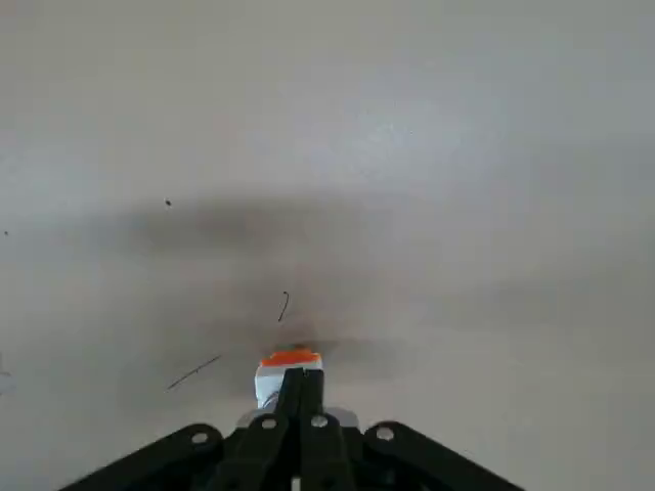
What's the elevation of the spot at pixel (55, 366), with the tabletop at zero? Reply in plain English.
It's 0.000m up.
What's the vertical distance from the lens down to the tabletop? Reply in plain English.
The camera is at 0.246m.
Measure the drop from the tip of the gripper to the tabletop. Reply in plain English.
The tips are 0.101m up.
